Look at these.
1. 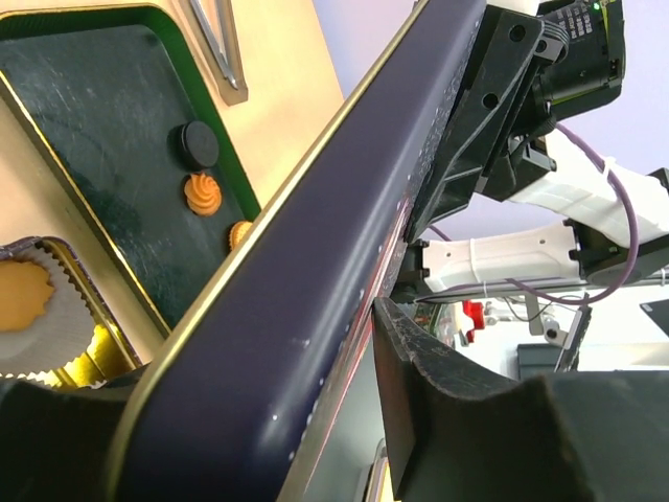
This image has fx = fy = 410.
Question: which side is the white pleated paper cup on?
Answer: left

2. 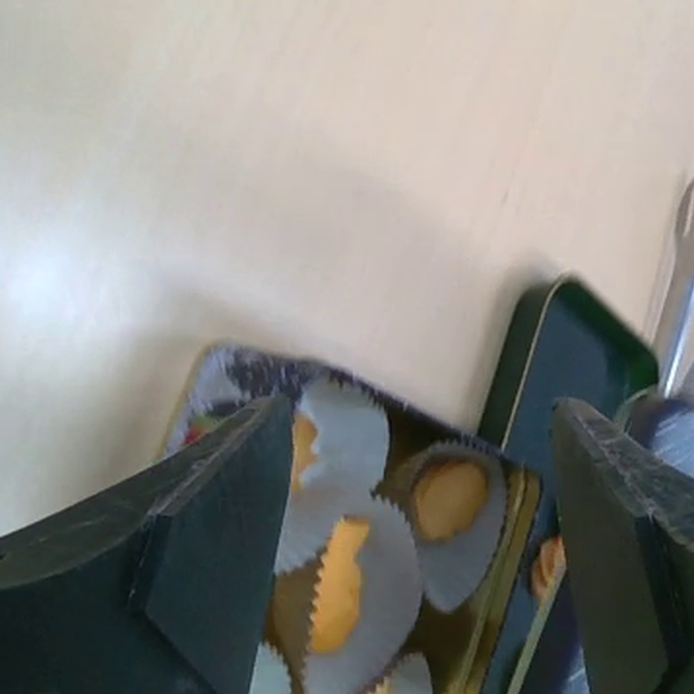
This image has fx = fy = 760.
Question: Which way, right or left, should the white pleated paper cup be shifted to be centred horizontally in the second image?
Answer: left

